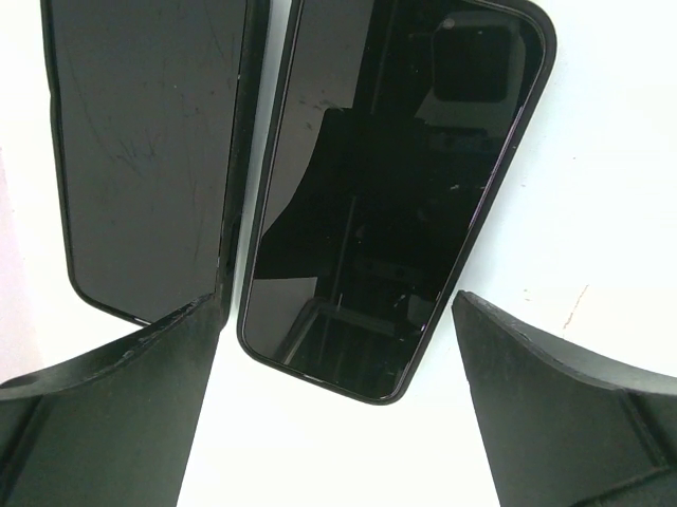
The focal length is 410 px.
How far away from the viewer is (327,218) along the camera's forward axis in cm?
14.4

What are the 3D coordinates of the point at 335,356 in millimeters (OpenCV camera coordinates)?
(-3, 41, 169)

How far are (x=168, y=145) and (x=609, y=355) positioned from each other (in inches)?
6.96

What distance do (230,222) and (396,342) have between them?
0.08 metres

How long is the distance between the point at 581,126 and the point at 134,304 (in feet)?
0.60

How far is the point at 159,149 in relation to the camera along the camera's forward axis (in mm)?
146

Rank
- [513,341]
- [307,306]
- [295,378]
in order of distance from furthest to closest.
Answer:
1. [295,378]
2. [307,306]
3. [513,341]

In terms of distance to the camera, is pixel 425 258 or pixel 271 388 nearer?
pixel 425 258

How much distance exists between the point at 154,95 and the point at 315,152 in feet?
0.19

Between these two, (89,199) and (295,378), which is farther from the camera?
(295,378)

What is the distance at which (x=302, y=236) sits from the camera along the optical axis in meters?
0.15

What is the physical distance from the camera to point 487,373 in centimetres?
11.7

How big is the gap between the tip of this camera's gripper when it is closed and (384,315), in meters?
0.02

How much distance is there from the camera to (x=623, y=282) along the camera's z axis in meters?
0.14

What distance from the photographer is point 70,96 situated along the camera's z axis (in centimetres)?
14.5

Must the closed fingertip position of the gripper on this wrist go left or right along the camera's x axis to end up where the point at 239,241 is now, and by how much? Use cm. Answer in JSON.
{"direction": "left", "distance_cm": 3.8}

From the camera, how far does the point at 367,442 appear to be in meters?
0.20

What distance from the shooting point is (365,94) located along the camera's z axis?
125 millimetres

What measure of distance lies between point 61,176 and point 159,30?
7.3 cm

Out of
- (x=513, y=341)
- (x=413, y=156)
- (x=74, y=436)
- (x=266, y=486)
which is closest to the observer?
(x=74, y=436)

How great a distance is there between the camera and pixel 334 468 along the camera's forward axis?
0.686 ft

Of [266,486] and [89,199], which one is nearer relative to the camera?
[89,199]

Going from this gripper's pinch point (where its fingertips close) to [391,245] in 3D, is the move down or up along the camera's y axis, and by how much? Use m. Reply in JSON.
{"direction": "up", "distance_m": 0.022}

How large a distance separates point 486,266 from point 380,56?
0.259 ft

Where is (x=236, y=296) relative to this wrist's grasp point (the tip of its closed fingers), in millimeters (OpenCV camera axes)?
(-43, -1, 26)

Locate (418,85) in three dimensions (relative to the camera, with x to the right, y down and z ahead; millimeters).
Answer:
(22, -51, 121)

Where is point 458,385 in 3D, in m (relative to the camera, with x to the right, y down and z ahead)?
(0.048, 0.053, 0.171)
